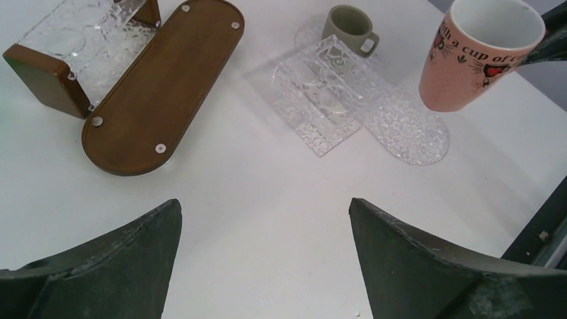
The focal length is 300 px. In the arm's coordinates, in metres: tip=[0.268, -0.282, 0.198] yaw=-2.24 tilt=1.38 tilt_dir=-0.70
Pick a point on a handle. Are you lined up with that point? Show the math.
Handle: at (372, 37)
Where the gripper would land if lowered straight down: (238, 272)
Offset right in the picture ~ 0.175 m
Offset up in the picture ~ 0.321 m
Picture right, in the arm's axes = (cos(yaw), sin(yaw)) = (cos(-2.24), sin(-2.24)) = (-0.620, -0.784)
Picture up, in the arm's axes = (-sin(yaw), cos(yaw)) = (0.784, -0.620)
Move = offset right * picture right + offset up * picture up = 0.175 * (-0.620, -0.784) + 0.321 * (0.784, -0.620) = (0.143, -0.336) m
Target = tip + move = (0.268, -0.282) + (0.143, -0.336) = (0.411, -0.618) m
Length of the move = sqrt(0.143**2 + (-0.336)**2) = 0.365 m
Lined up (within 0.02 m)? 0.365 >= 0.02, so no
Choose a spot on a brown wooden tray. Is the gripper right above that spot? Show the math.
Brown wooden tray: at (137, 123)
Where the gripper would land if lowered straight down: (238, 272)
Offset right in the picture ~ -0.123 m
Offset up in the picture ~ 0.155 m
Picture right, in the arm's axes = (cos(yaw), sin(yaw)) = (cos(-2.24), sin(-2.24)) = (-0.620, -0.784)
Picture up, in the arm's axes = (-sin(yaw), cos(yaw)) = (0.784, -0.620)
Move = offset right * picture right + offset up * picture up = -0.123 * (-0.620, -0.784) + 0.155 * (0.784, -0.620) = (0.198, 0.000) m
Target = tip + move = (0.268, -0.282) + (0.198, 0.000) = (0.466, -0.282) m
Length of the move = sqrt(0.198**2 + 0.000**2) = 0.198 m
Lined up (within 0.02 m)? 0.198 >= 0.02, so no
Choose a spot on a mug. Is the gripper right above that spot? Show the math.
Mug: at (491, 31)
Where the gripper would land if lowered straight down: (238, 272)
Offset right in the picture ~ 0.193 m
Offset up in the picture ~ 0.169 m
Picture right, in the arm's axes = (cos(yaw), sin(yaw)) = (cos(-2.24), sin(-2.24)) = (-0.620, -0.784)
Picture up, in the arm's axes = (-sin(yaw), cos(yaw)) = (0.784, -0.620)
Move = offset right * picture right + offset up * picture up = 0.193 * (-0.620, -0.784) + 0.169 * (0.784, -0.620) = (0.013, -0.256) m
Target = tip + move = (0.268, -0.282) + (0.013, -0.256) = (0.281, -0.538) m
Length of the move = sqrt(0.013**2 + (-0.256)**2) = 0.256 m
Lined up (within 0.02 m)? 0.256 >= 0.02, so no
